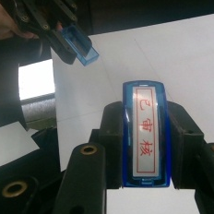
<question>Give the depth of the point at [207, 73] relative to the camera. Use a full sentence.</question>
<answer>The z-distance from the camera to the point at [207, 73] is 37.6 cm.</answer>
<question>For this image, determine the depth of the blue stamp located at [145, 132]. Use a full sentence.</question>
<answer>The blue stamp located at [145, 132] sits 8.6 cm from the camera.</answer>
<question>depth from camera for the point at [79, 142]
Use a full sentence.</question>
<answer>The depth at the point at [79, 142] is 30.7 cm.</answer>
<question>The point at [79, 142] and the blue stamp located at [145, 132]: distance? Use a full sentence.</question>
<answer>The vector from the point at [79, 142] to the blue stamp located at [145, 132] has a length of 23.2 cm.</answer>
<question>camera distance: the point at [29, 110] less than the point at [48, 195]?</question>
<answer>no</answer>
<question>Could you estimate how far the point at [206, 166] is from the camera? Use a full sentence.</question>
<answer>The photo places the point at [206, 166] at a depth of 6.4 cm.</answer>
<question>Which of the two, the point at [113, 35] or the point at [179, 88], is further from the camera? Use a full sentence.</question>
<answer>Of the pair the point at [113, 35] and the point at [179, 88], the one farther out is the point at [113, 35].</answer>
